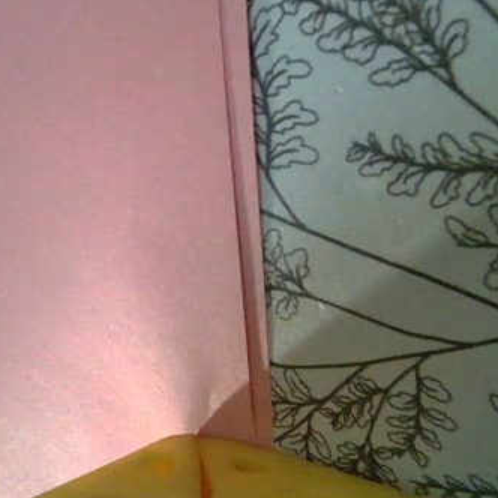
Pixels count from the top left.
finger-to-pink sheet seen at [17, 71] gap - 6.6 centimeters
